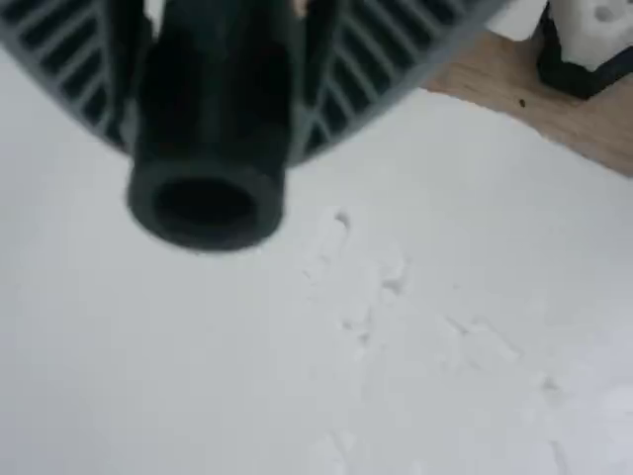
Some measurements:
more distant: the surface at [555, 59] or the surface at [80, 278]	surface at [80, 278]
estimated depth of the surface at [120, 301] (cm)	22
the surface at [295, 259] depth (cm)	22
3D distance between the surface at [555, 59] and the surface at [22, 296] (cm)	27
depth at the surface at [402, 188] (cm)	21
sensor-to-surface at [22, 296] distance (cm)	22
